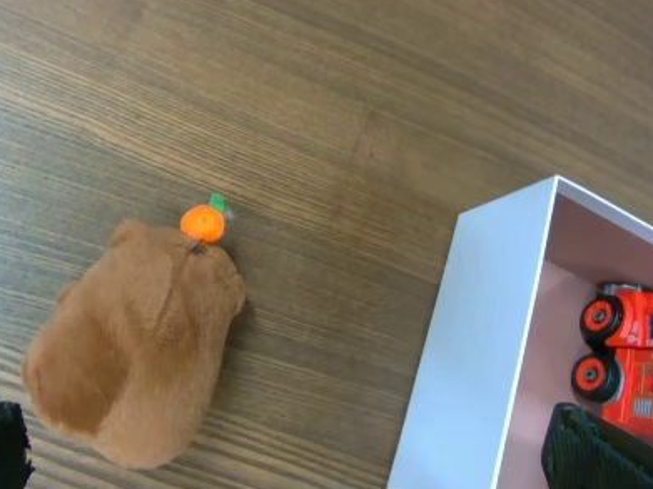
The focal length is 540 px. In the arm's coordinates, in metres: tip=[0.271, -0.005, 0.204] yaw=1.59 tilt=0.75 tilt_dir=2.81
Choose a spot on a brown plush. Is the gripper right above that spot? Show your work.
Brown plush: pixel (122, 364)
Spot straight below the gripper: (181, 394)
Error right in the picture ~ -0.025 m
Error up in the picture ~ 0.011 m
Picture right, in the arm's axes = (cos(yaw), sin(yaw)) = (cos(1.59), sin(1.59)) = (-0.019, 1.000)
Picture up, in the arm's axes = (-sin(yaw), cos(yaw)) = (-1.000, -0.019)
Move = error right * picture right + error up * picture up = -0.025 * (-0.019, 1.000) + 0.011 * (-1.000, -0.019) = (-0.011, -0.025) m
New position = tip + move = (0.271, -0.005) + (-0.011, -0.025) = (0.260, -0.030) m
Length of the move = sqrt((-0.011)**2 + (-0.025)**2) = 0.027 m
Lined up (within 0.02 m)? 0.027 >= 0.02, so no
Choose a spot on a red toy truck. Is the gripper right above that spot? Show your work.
Red toy truck: pixel (648, 373)
Spot straight below the gripper: (181, 394)
Error right in the picture ~ 0.293 m
Error up in the picture ~ 0.009 m
Picture right, in the arm's axes = (cos(yaw), sin(yaw)) = (cos(1.59), sin(1.59)) = (-0.019, 1.000)
Picture up, in the arm's axes = (-sin(yaw), cos(yaw)) = (-1.000, -0.019)
Move = error right * picture right + error up * picture up = 0.293 * (-0.019, 1.000) + 0.009 * (-1.000, -0.019) = (-0.015, 0.293) m
New position = tip + move = (0.271, -0.005) + (-0.015, 0.293) = (0.256, 0.288) m
Length of the move = sqrt((-0.015)**2 + 0.293**2) = 0.293 m
Lined up (within 0.02 m)? 0.293 >= 0.02, so no
